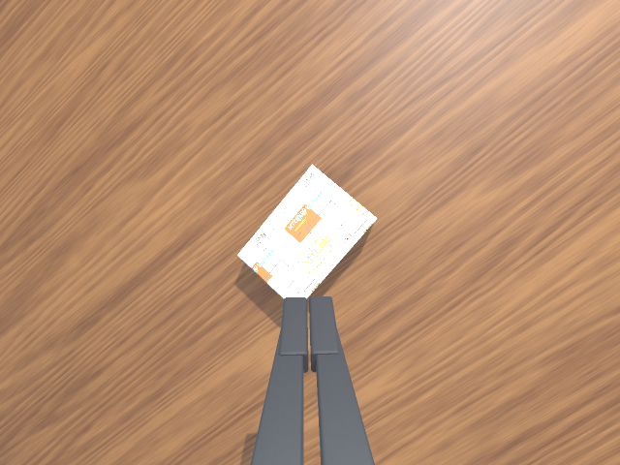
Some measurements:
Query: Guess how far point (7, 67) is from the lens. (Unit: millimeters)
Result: about 259mm
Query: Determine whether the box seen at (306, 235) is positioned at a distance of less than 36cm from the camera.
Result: yes
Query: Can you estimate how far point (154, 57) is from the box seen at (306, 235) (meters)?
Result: about 0.205m
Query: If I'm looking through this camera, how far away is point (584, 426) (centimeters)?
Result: about 17.5cm
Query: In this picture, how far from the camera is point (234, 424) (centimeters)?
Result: about 21.6cm
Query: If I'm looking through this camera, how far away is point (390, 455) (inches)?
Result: about 7.7in
